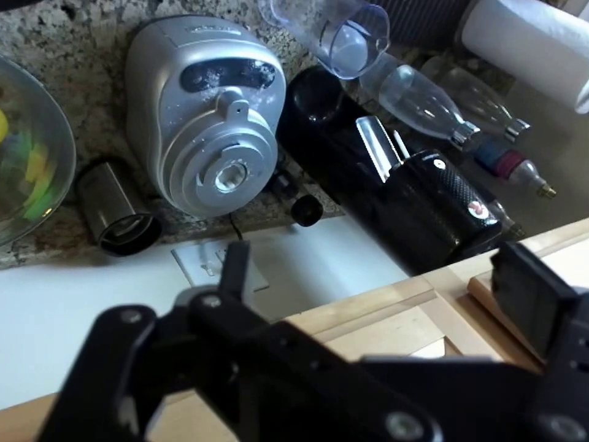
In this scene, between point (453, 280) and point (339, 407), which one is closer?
point (339, 407)

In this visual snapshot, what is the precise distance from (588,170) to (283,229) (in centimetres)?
66.4

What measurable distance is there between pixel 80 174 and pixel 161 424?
577 millimetres

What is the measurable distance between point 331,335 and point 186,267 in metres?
0.481

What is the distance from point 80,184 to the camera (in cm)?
68.0

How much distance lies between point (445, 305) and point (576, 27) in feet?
2.455

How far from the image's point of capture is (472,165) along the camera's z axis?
0.902m

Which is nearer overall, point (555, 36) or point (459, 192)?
point (459, 192)

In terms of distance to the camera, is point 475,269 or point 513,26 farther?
point 513,26

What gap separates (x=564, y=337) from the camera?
94mm

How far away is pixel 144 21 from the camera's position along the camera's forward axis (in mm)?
594

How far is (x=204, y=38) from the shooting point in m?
0.557

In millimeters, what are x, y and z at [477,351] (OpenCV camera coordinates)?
(124, 89, 306)

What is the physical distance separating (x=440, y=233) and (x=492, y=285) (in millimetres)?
485

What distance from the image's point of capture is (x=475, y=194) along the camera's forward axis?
2.111 feet

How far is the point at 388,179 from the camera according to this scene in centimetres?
68.7

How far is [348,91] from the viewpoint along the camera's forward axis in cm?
89.2

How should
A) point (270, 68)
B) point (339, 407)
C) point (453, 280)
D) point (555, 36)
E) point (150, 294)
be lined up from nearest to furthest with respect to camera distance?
point (339, 407) → point (453, 280) → point (270, 68) → point (150, 294) → point (555, 36)

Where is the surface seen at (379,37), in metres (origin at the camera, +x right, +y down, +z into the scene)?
(0.117, -0.253, 0.620)

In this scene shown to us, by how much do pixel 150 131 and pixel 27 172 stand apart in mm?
151

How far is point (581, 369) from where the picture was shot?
0.085m

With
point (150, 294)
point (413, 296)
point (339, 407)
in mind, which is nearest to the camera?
point (339, 407)

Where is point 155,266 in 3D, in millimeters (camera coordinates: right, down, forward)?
(-218, 72, 704)
